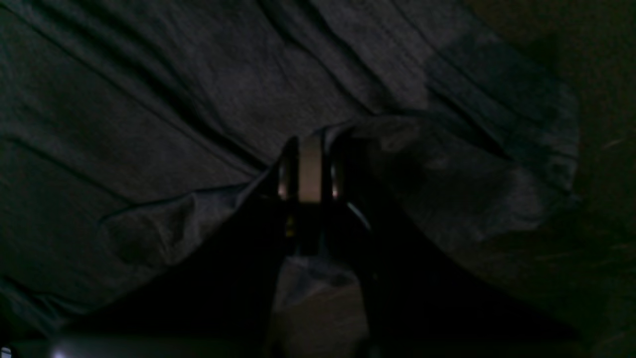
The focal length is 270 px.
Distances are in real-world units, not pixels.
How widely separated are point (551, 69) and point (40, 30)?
259 millimetres

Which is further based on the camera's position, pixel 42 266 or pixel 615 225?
pixel 42 266

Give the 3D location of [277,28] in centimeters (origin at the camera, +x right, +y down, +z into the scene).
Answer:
(-1.9, -6.7, 12.1)

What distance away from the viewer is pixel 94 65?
154 millimetres

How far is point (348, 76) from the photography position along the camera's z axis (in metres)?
0.12

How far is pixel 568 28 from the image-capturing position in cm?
9.5

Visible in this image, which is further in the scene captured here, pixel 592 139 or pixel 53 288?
pixel 53 288

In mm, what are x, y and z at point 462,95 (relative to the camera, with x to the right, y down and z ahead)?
(59, -34, 111)

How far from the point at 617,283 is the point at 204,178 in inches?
8.68

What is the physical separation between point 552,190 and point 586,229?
27 mm

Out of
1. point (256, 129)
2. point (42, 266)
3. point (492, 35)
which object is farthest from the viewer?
point (42, 266)

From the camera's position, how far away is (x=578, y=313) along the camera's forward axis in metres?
0.14

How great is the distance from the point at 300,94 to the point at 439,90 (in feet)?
0.20

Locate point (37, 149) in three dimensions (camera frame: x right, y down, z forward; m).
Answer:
(-0.206, -0.022, 0.196)

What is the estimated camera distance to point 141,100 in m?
0.15

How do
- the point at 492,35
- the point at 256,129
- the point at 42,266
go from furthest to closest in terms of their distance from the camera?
the point at 42,266
the point at 256,129
the point at 492,35

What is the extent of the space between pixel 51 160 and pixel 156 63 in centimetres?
13.0

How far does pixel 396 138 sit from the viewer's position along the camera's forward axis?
4.66 inches

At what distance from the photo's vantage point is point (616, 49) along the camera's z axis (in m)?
0.09

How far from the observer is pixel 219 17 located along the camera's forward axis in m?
0.12

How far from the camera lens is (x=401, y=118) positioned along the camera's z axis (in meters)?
0.12

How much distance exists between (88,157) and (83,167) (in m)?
0.01

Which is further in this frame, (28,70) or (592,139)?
(28,70)
